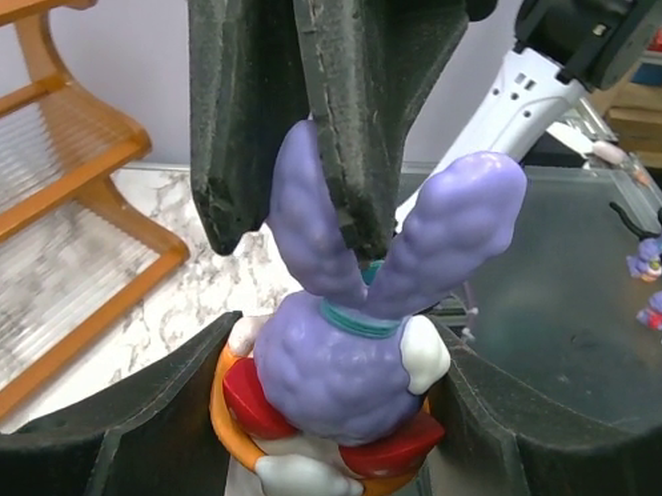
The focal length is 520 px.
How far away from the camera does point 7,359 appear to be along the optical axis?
1.684 feet

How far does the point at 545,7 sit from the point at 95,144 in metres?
0.43

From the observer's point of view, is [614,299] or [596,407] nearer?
[596,407]

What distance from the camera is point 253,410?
3.87 inches

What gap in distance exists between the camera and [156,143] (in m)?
0.73

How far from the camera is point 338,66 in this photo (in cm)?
6.1

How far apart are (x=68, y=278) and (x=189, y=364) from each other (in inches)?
21.49

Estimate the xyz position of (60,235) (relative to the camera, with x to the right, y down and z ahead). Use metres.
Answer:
(-0.314, -0.014, 0.618)

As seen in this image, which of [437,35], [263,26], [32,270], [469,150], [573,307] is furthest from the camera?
[573,307]

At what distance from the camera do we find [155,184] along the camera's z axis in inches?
27.57

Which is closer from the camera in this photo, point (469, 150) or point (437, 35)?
point (437, 35)

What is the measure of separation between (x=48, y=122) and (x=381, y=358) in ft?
1.90

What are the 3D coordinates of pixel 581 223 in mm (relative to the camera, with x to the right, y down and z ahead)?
(394, -39, 802)

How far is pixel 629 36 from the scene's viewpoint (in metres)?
0.38

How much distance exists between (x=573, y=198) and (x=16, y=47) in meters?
0.81

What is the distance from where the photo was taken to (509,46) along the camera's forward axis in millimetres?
688

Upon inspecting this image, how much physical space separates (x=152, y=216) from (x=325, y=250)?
0.63 meters

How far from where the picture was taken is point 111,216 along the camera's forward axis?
63.6 cm

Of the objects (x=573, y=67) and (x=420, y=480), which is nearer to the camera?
(x=573, y=67)

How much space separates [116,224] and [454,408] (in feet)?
2.02

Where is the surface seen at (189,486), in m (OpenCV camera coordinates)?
(-0.027, 0.045, 0.098)

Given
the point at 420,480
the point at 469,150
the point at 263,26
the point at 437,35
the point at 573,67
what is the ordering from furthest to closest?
the point at 420,480, the point at 469,150, the point at 573,67, the point at 437,35, the point at 263,26

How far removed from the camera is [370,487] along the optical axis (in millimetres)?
103
